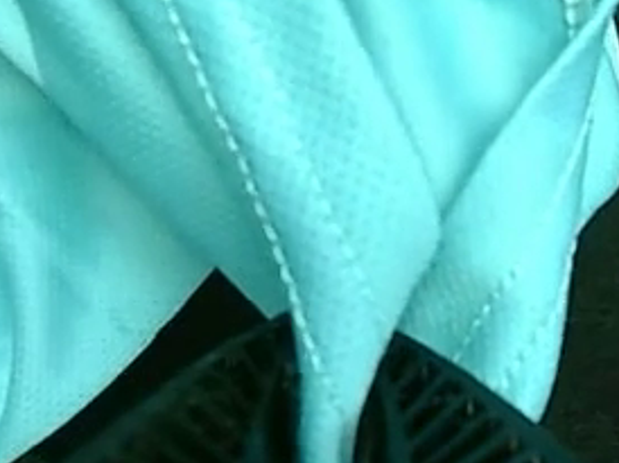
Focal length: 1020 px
Question: Is the gap between the camera and the spot at pixel column 380, row 202 smaller than 60 millimetres?
Answer: no

Question: Is the gap between the camera and the spot at pixel column 127, row 437 smaller than 40 millimetres?
Answer: no

Question: Is the gap between the camera and the spot at pixel column 574, row 405 smaller than 100 millimetres?
Answer: no

